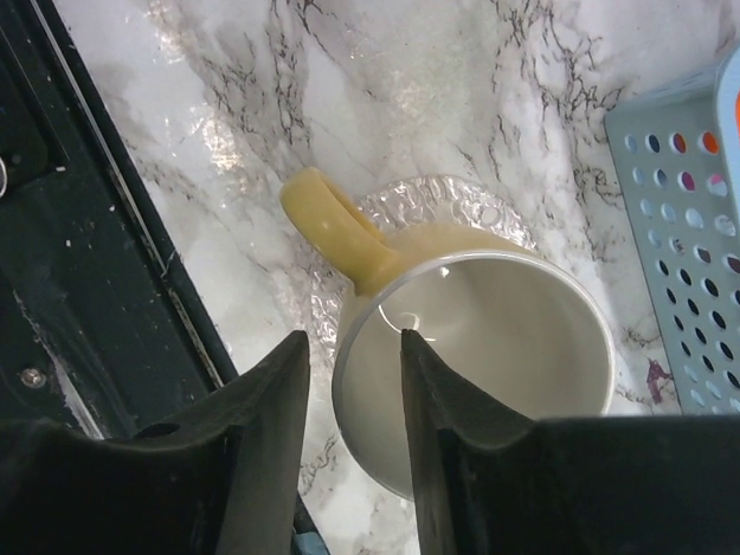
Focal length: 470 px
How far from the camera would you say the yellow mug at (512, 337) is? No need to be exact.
18 centimetres or so.

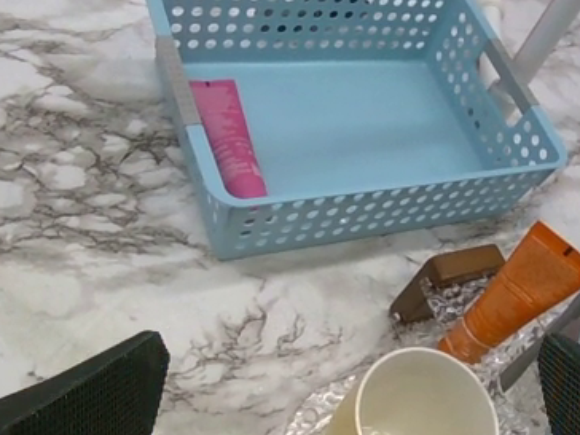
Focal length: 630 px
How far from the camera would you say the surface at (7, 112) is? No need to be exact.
49 centimetres or so.

